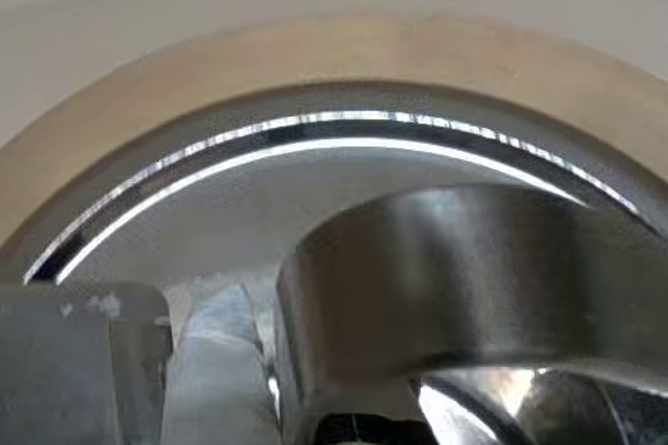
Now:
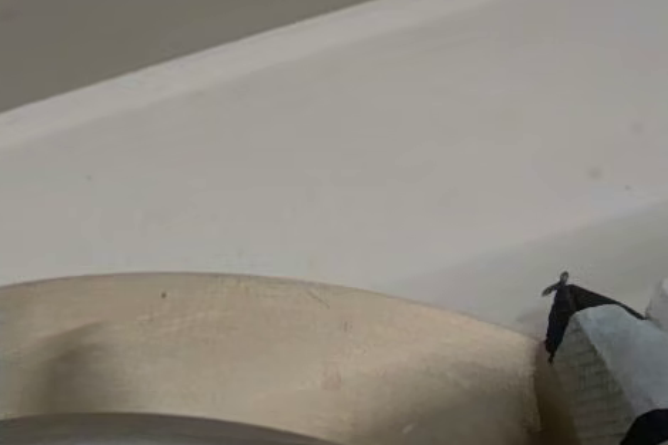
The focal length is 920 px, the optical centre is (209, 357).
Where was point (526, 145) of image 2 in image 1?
out of view
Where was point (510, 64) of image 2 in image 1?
out of view
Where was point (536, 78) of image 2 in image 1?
out of view
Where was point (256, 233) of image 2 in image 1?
out of view
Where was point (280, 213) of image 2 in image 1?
out of view
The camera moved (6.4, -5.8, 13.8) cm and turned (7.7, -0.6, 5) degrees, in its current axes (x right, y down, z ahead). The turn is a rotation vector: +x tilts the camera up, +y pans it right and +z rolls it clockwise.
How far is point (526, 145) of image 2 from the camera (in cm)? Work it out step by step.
In image 1: out of view, so can't triangulate
Depth by eye ≈ 15.1 cm
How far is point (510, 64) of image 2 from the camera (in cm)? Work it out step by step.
In image 1: out of view, so can't triangulate
Depth by eye ≈ 15.7 cm
